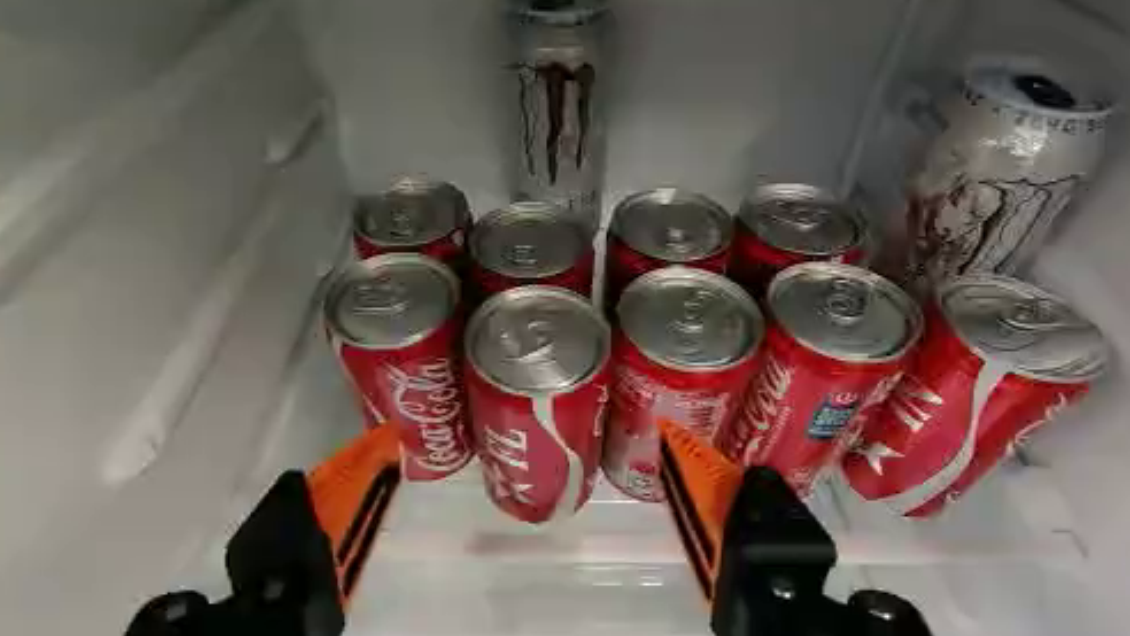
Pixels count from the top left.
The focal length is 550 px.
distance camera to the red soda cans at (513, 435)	20.0 centimeters
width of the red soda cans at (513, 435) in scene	5.0 centimeters
